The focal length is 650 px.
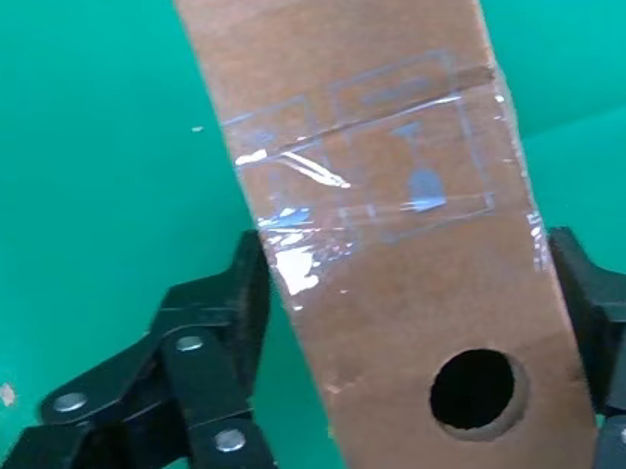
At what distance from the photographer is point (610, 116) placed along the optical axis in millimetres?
348

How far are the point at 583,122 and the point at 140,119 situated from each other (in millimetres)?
243

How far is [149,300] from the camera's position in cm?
38.2

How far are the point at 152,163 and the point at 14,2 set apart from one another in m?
0.106

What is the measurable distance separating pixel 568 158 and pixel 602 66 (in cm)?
5.3

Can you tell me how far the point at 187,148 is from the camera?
1.181 feet

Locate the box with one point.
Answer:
(358, 49)

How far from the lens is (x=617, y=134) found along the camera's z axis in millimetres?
351

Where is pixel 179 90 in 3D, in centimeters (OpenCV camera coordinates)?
(-7.0, -7.7, 35.3)

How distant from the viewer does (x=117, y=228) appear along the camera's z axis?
1.225ft

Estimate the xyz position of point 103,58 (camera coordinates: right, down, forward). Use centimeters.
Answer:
(-11.0, -9.3, 35.1)

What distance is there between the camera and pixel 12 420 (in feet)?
1.331

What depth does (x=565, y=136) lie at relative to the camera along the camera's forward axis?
35.2cm

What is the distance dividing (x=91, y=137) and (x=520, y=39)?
23.8 cm

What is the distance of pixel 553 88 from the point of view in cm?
34.6
